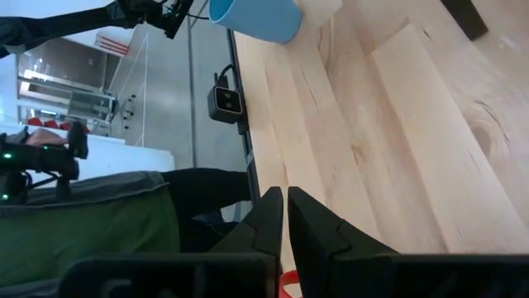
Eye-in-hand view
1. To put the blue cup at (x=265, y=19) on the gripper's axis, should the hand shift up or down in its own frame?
up
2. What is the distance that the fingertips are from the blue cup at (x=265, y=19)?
27.3 centimeters
